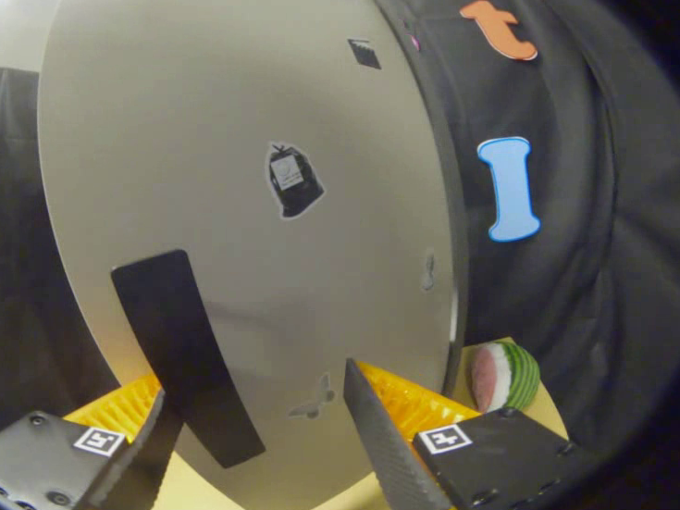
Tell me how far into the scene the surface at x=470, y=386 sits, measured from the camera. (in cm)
The camera is 73.9 cm from the surface at x=470, y=386.
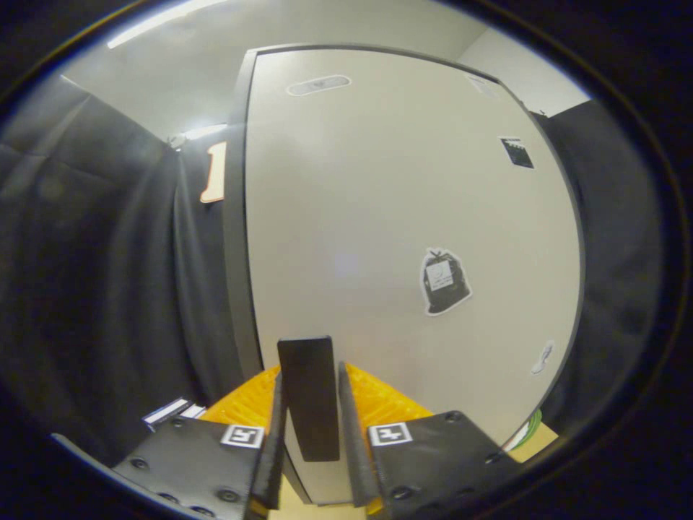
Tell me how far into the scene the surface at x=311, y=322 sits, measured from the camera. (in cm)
The camera is 12.8 cm from the surface at x=311, y=322.
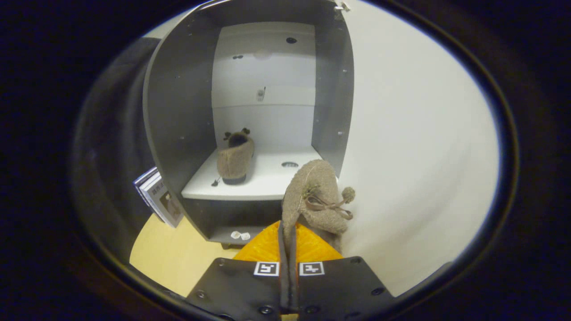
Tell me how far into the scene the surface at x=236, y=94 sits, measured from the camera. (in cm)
The camera is 38.7 cm from the surface at x=236, y=94.
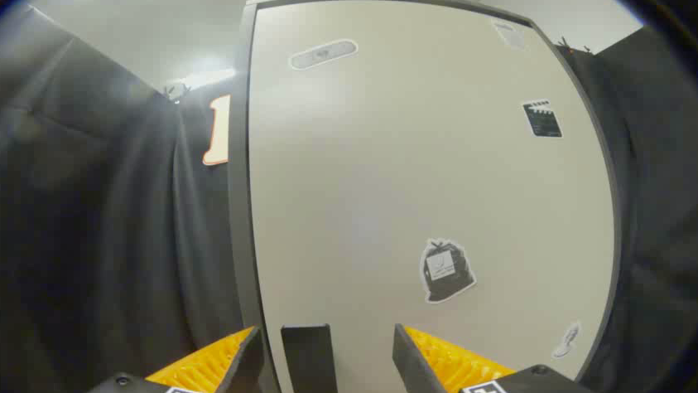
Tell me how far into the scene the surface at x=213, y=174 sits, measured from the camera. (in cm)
The camera is 86.5 cm from the surface at x=213, y=174.
